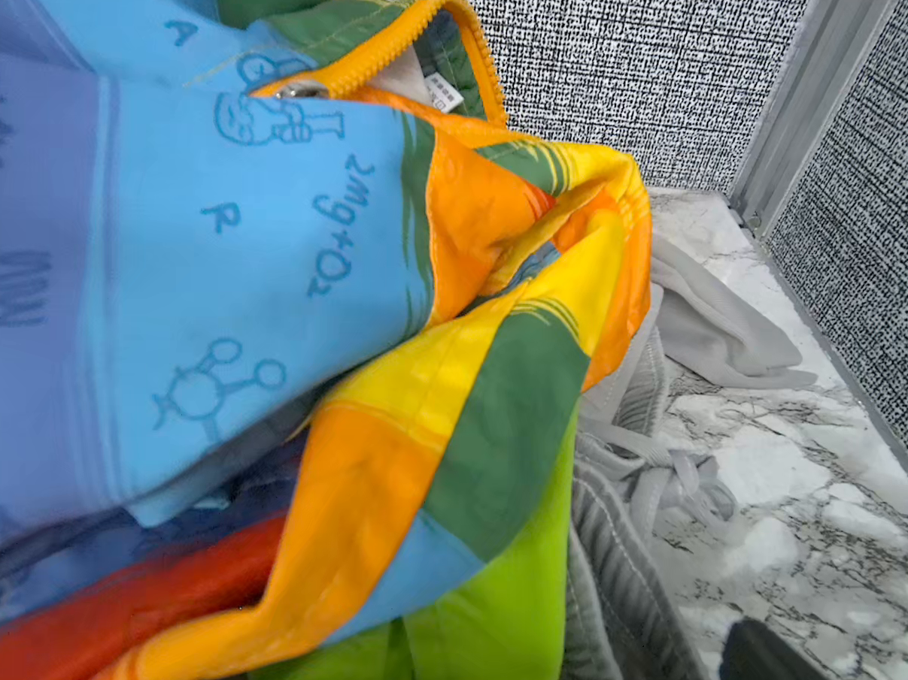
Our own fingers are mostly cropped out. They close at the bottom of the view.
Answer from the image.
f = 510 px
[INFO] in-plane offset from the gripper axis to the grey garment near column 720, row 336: 12.8 centimetres right; 2.2 centimetres down
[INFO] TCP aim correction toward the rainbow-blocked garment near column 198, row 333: 4.5 centimetres left; 5.5 centimetres up
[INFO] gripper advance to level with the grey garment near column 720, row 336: 18.5 centimetres
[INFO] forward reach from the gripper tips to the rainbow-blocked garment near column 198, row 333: 1.4 centimetres
